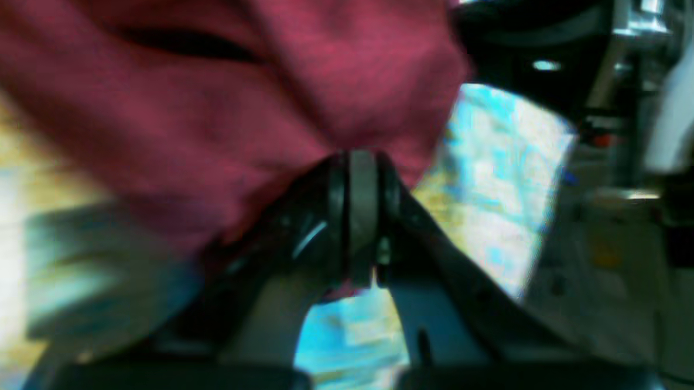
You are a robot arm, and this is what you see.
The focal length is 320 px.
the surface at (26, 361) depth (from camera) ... 75 mm
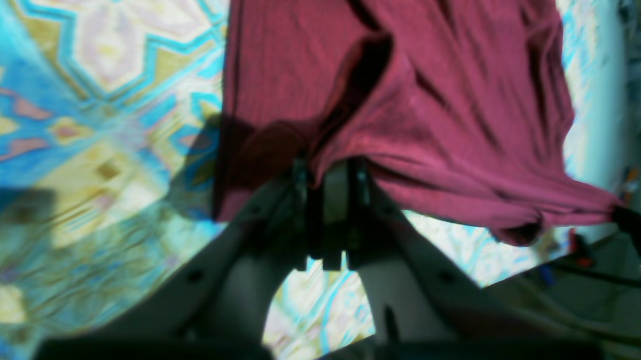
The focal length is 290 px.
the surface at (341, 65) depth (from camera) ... 209 mm
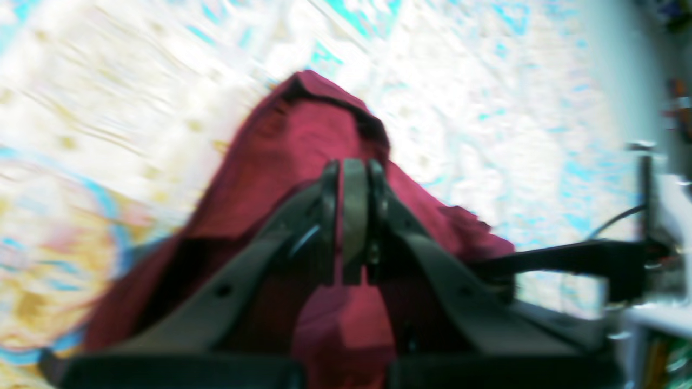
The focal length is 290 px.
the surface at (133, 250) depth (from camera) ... 128 mm
